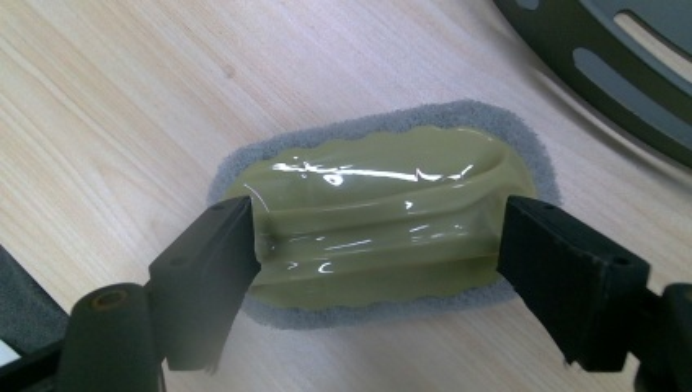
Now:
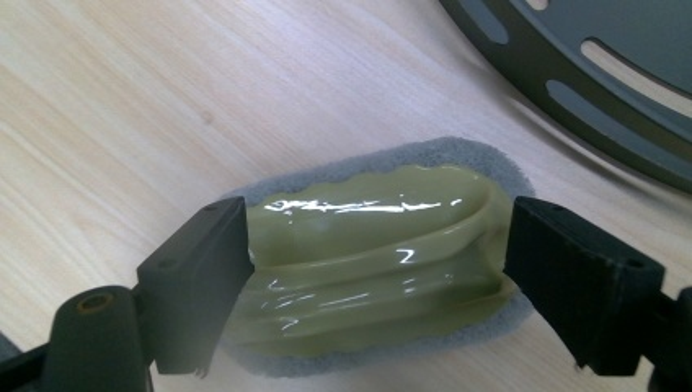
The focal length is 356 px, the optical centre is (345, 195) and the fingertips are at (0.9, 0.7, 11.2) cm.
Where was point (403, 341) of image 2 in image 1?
[407, 299]
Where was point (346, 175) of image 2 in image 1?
[362, 133]
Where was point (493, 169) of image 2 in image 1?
[510, 134]
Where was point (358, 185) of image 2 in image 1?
[372, 143]
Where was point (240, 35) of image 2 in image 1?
out of view
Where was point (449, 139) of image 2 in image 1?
[467, 102]
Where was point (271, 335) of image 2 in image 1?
[279, 278]
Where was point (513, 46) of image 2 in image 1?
[542, 12]
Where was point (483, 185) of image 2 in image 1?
[498, 147]
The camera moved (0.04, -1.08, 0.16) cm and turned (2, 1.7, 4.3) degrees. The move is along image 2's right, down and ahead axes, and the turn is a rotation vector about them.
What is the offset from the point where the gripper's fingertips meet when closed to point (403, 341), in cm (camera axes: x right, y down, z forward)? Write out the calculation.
Match in image 1: (407, 299)
Lens distortion: small
Without the rotation = (407, 299) rotated by (-2, -1.7, -4.3) degrees = (405, 307)
Parallax in y = 307 - 341 = -34 px
Pixels from centre = 307 - 195 = 112 px
Depth = (focal length * move down - pixels from centre * move ahead) / parallax = (356 * (-1.08) - 112 * 0.16) / (-34) = (-384.48 - 17.92) / (-34) = -402.4 / (-34) = 11.8 cm
Right of the camera = (x - centre x) * depth / focal length = (403 - 345) * 11.8 / 356 = 1.9 cm
Down from the camera = (y - centre y) * depth / focal length = (341 - 195) * 11.8 / 356 = 4.8 cm
From the fingertips = (right, down, depth) - fingertips = (1.9, 4.8, 11.8) - (0.9, 0.7, 11.2) = (1.0, 4.1, 0.6) cm
Between the fingers? no
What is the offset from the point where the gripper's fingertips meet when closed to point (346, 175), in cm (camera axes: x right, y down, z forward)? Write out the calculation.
Match in image 1: (362, 133)
Lens distortion: small
Without the rotation = (362, 133) rotated by (-2, -1.7, -4.3) degrees = (347, 145)
Parallax in y = 145 - 175 = -30 px
Pixels from centre = 145 - 195 = -50 px
Depth = (focal length * move down - pixels from centre * move ahead) / parallax = (356 * (-1.08) - (-50) * 0.16) / (-30) = (-384.48 - (-8)) / (-30) = -376.48 / (-30) = 12.5 cm
Right of the camera = (x - centre x) * depth / focal length = (346 - 345) * 12.5 / 356 = 0.0 cm
Down from the camera = (y - centre y) * depth / focal length = (175 - 195) * 12.5 / 356 = -0.7 cm
From the fingertips = (right, down, depth) - fingertips = (0.0, -0.7, 12.5) - (0.9, 0.7, 11.2) = (-0.9, -1.4, 1.3) cm
Between the fingers? no
